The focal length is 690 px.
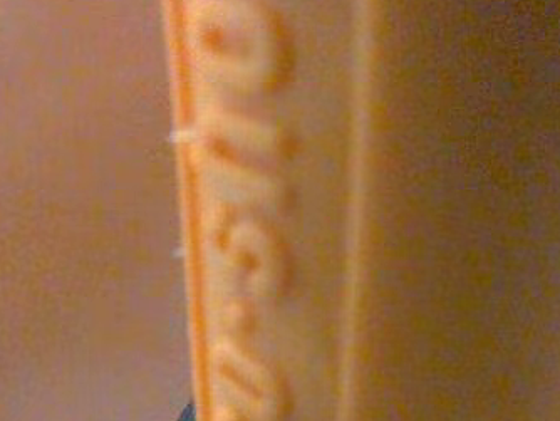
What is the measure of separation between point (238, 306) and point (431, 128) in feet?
0.07

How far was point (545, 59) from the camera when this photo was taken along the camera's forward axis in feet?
0.14

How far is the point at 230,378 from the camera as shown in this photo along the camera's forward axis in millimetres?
61

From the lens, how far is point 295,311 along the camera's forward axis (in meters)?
0.05

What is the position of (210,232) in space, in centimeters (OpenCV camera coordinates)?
(-0.6, 0.2, 5.8)

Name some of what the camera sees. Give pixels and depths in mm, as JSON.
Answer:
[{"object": "orange broom handle", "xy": [411, 254], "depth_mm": 48}]

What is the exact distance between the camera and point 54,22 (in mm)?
620

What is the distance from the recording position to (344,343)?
0.172 feet

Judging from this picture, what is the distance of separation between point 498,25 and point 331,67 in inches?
0.43

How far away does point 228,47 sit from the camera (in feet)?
0.17

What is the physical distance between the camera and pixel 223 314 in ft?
0.20

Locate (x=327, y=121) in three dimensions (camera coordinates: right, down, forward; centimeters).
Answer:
(0.3, -0.6, 4.8)

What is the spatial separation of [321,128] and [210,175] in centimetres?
1.2

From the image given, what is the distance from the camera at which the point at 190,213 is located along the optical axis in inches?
2.40
